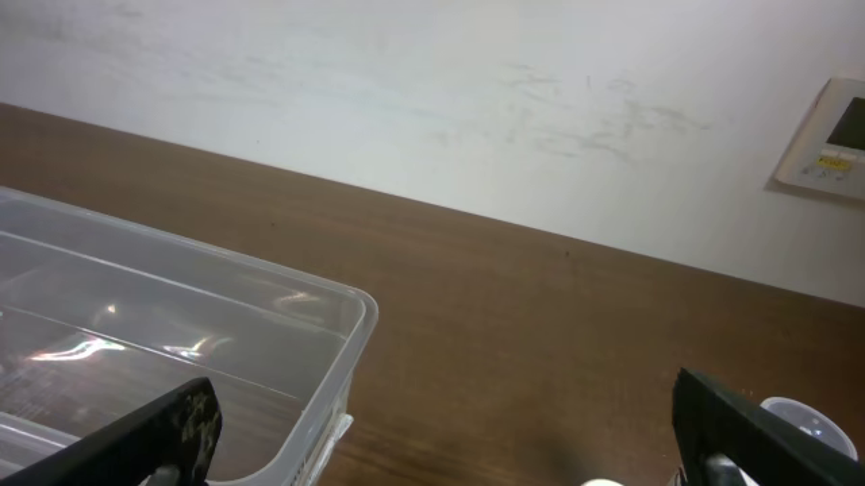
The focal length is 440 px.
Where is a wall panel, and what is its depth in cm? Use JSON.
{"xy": [826, 139], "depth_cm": 50.6}
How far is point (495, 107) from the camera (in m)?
0.567
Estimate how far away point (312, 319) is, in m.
0.264
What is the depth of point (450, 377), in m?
0.349
